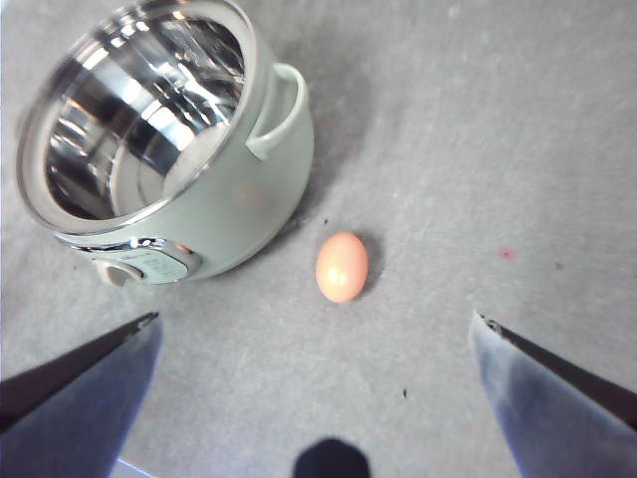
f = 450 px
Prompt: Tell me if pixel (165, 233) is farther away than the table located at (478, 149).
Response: No

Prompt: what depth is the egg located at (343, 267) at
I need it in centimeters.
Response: Somewhere near 35.7 cm.

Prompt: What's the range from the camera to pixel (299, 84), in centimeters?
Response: Close to 32.7 cm.

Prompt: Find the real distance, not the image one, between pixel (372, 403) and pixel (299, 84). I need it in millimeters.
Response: Close to 247 mm.

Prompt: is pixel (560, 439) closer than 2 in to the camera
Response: No

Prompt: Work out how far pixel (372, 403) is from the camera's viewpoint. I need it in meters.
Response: Roughly 0.346 m.

